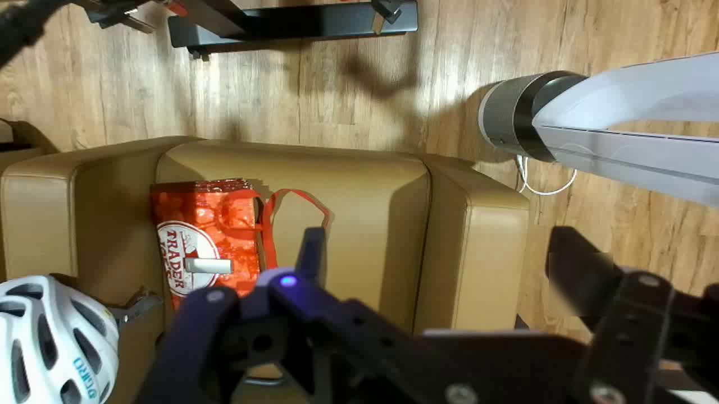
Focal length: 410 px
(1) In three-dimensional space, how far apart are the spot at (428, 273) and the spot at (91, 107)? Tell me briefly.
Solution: 1.10 m
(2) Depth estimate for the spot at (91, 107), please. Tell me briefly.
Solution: Close to 1.21 m.
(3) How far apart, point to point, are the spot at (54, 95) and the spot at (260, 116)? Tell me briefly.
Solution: About 0.60 m.
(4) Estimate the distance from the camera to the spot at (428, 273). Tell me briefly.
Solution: Roughly 0.80 m from the viewpoint.
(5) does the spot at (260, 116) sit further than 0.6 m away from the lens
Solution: yes
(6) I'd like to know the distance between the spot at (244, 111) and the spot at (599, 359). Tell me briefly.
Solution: Looks like 1.24 m.
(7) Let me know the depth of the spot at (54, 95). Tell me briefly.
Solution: Approximately 1.21 m.
